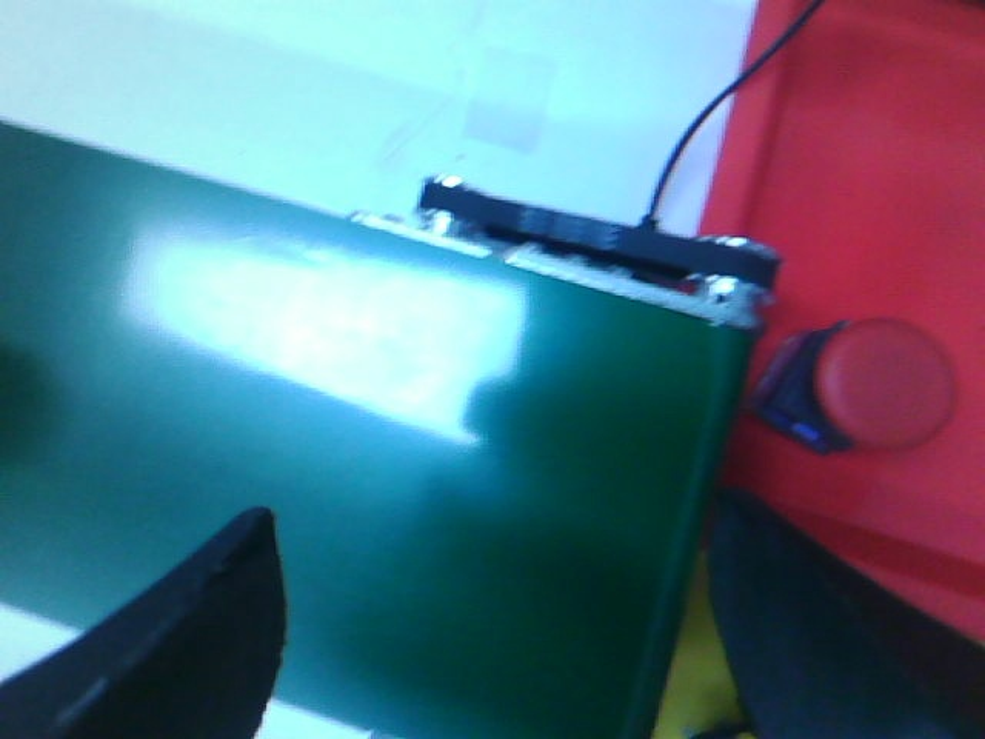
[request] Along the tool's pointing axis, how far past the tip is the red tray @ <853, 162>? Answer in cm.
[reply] 20.8 centimetres.
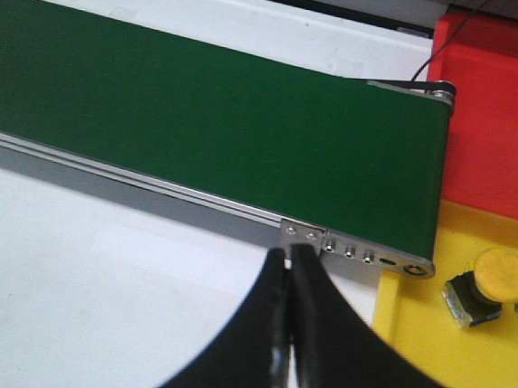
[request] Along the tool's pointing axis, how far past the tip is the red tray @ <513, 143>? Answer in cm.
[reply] 33.7 centimetres.
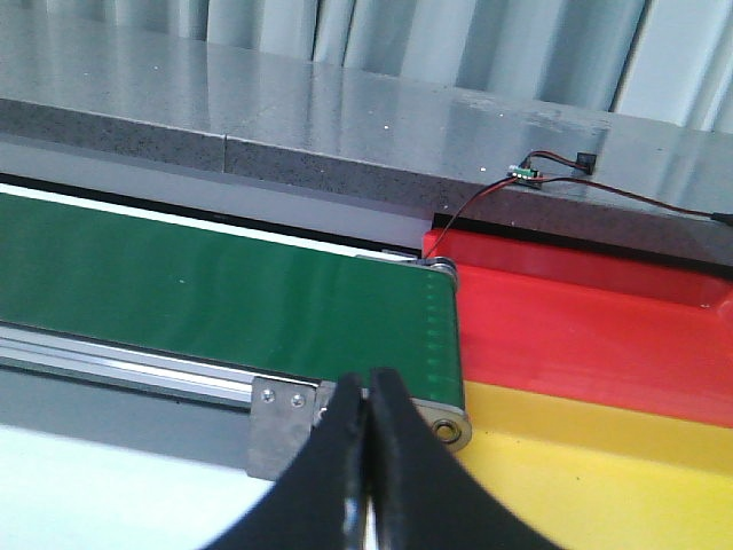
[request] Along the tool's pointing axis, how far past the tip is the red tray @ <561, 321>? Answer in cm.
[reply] 37.1 centimetres.
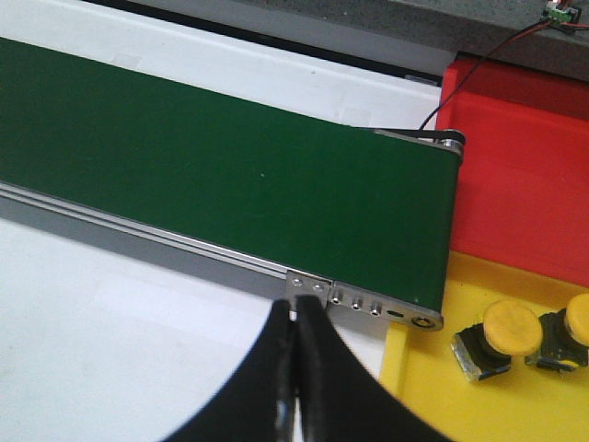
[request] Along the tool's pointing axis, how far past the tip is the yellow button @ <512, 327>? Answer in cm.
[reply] 16.1 centimetres.
